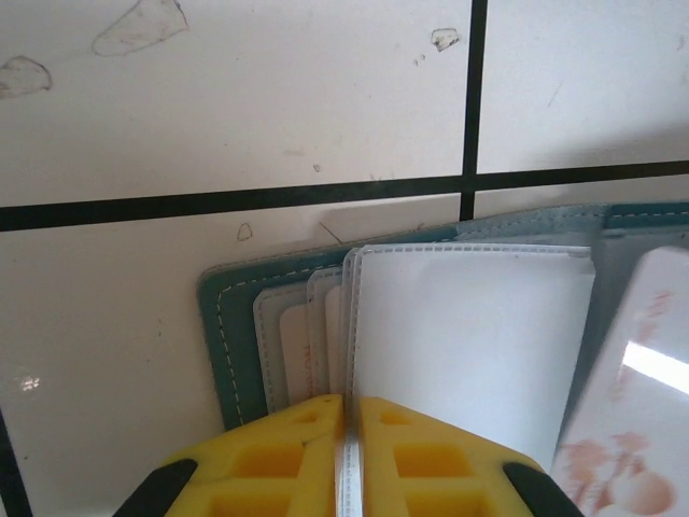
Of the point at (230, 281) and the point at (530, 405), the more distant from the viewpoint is the point at (530, 405).
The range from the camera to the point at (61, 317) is 7.5cm.
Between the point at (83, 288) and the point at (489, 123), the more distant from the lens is the point at (489, 123).
